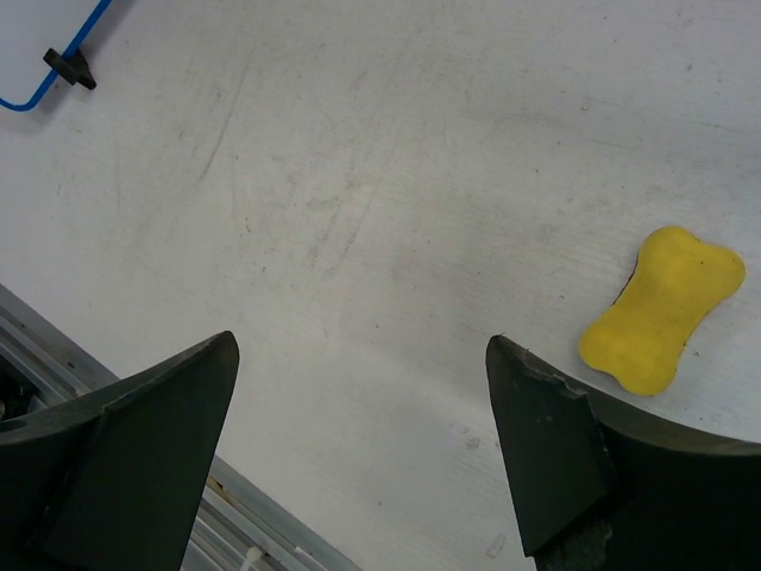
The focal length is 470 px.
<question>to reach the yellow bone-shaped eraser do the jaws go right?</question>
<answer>yes</answer>
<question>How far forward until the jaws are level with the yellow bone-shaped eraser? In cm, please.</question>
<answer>3.8</answer>
